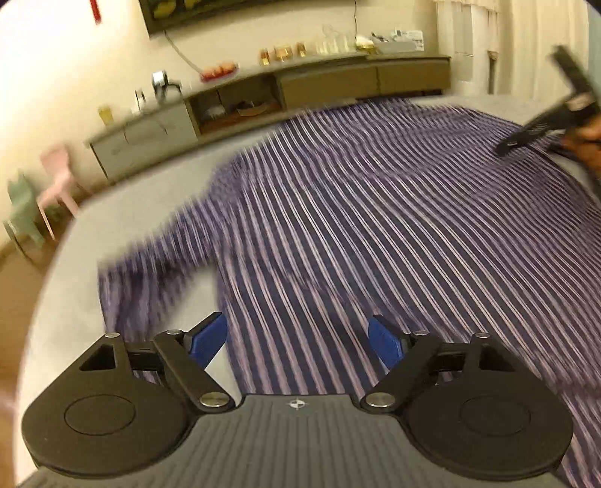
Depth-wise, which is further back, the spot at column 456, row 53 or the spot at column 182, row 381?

spot at column 456, row 53

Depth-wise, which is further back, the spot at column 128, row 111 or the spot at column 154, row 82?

spot at column 128, row 111

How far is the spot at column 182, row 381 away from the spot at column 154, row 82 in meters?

1.73

